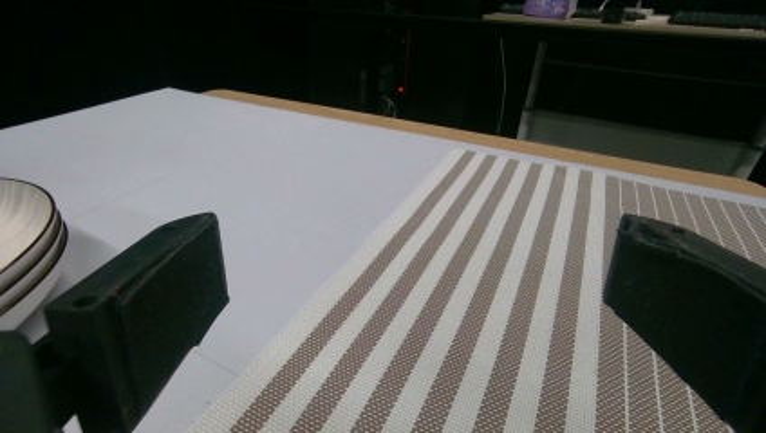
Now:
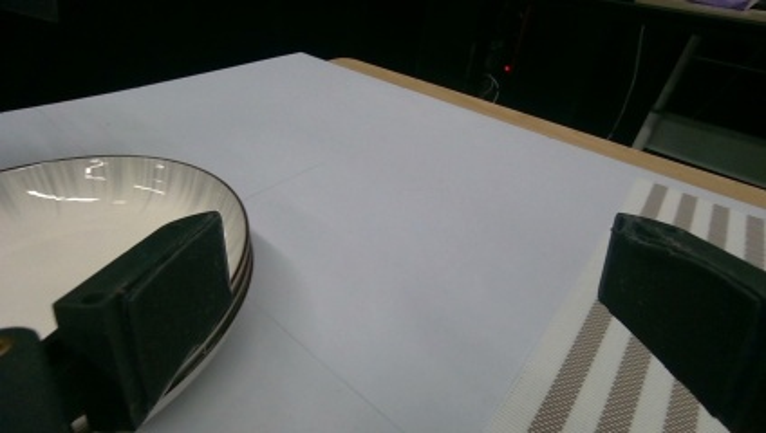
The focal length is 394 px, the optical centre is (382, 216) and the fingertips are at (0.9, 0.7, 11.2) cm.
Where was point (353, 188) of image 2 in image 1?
[196, 190]
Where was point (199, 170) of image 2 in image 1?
[16, 181]
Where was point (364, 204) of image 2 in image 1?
[204, 200]
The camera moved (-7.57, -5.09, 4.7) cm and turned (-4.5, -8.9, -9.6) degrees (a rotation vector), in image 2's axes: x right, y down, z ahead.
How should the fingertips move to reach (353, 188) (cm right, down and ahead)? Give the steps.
Same point in image 1: (196, 190)
Lens distortion: small
With the camera's turn undone = (196, 190) rotated by (4.5, 8.9, 9.6) degrees = (273, 137)
Disparity in x = 273 − 353 = -80 px
Pixels from centre = 273 − 382 = -109 px
Depth = (focal length × move right − pixels from centre × move ahead) ÷ disparity = (394 × (-7.57) − (-109) × 4.7) ÷ (-80) = (-2982.58 − (-512.3)) ÷ (-80) = -2470.28 ÷ (-80) = 30.9 cm
Right of the camera = (x − centre x) × depth ÷ focal length = (353 − 382) × 30.9 ÷ 394 = -2.3 cm
Down from the camera = (y − centre y) × depth ÷ focal length = (188 − 216) × 30.9 ÷ 394 = -2.2 cm
From the fingertips = (right, down, depth) − fingertips = (-2.3, -2.2, 30.9) − (0.9, 0.7, 11.2) = (-3.2, -2.9, 19.7) cm
Would the fingertips close on that exact spot? no
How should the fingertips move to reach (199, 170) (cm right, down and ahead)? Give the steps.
Same point in image 1: (16, 181)
Lens distortion: small
With the camera's turn undone = (16, 181) rotated by (4.5, 8.9, 9.6) degrees = (124, 106)
Disparity in x = 124 − 199 = -75 px
Pixels from centre = 124 − 382 = -258 px
Depth = (focal length × move right − pixels from centre × move ahead) ÷ disparity = (394 × (-7.57) − (-258) × 4.7) ÷ (-75) = (-2982.58 − (-1212.6)) ÷ (-75) = -1769.98 ÷ (-75) = 23.6 cm
Right of the camera = (x − centre x) × depth ÷ focal length = (199 − 382) × 23.6 ÷ 394 = -11.0 cm
Down from the camera = (y − centre y) × depth ÷ focal length = (170 − 216) × 23.6 ÷ 394 = -2.8 cm
From the fingertips = (right, down, depth) − fingertips = (-11.0, -2.8, 23.6) − (0.9, 0.7, 11.2) = (-11.9, -3.5, 12.4) cm
Would the fingertips close on that exact spot? no
